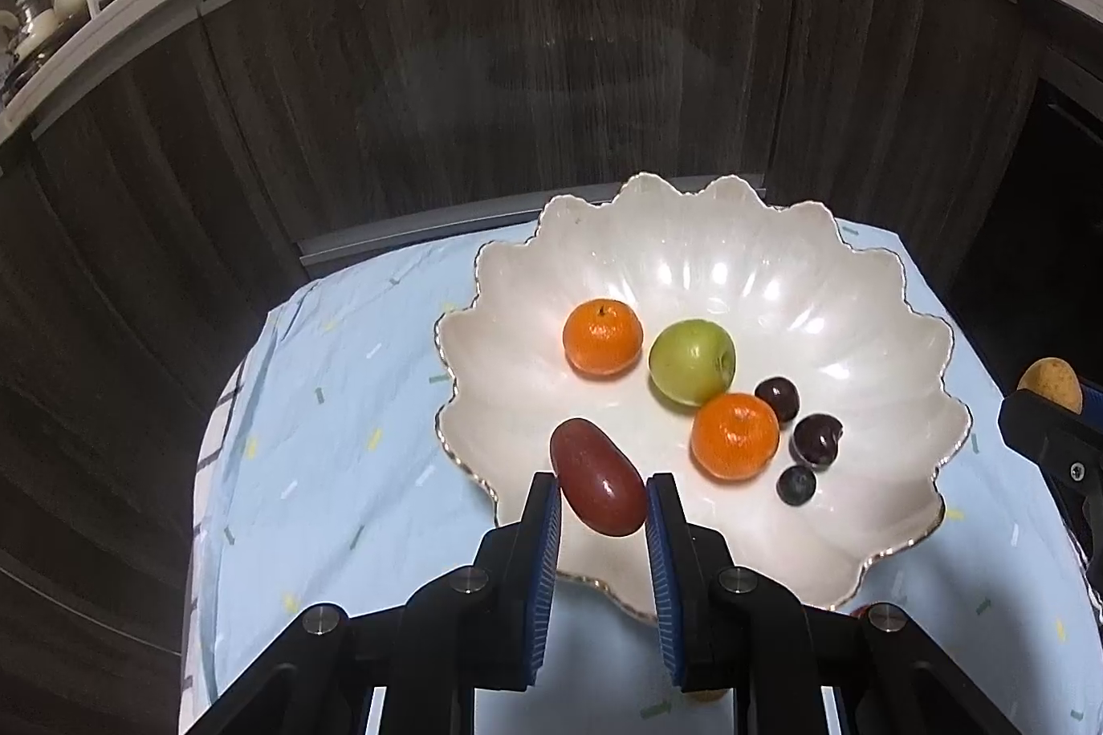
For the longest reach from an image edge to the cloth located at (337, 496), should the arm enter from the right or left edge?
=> right
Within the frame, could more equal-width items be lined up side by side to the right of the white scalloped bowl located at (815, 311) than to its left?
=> no
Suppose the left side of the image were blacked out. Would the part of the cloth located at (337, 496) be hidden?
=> yes
